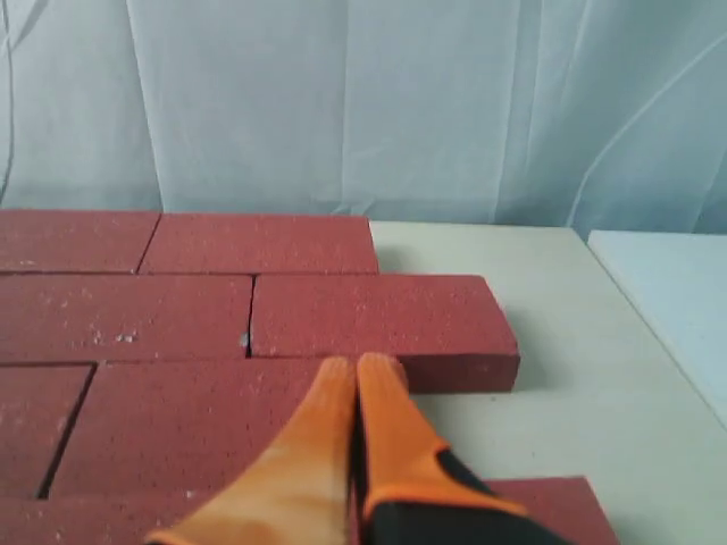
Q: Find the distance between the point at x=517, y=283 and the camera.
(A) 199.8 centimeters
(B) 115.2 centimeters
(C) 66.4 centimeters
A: (C) 66.4 centimeters
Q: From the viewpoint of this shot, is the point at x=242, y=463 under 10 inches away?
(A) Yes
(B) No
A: (B) No
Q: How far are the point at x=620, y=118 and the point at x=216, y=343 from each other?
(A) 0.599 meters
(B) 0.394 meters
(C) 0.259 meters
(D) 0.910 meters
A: (A) 0.599 meters
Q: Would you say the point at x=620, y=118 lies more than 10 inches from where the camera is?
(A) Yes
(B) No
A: (A) Yes
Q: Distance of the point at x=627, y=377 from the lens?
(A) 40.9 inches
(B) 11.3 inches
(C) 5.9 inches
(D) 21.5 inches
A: (D) 21.5 inches
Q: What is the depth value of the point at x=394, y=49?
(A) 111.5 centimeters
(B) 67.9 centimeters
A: (B) 67.9 centimeters
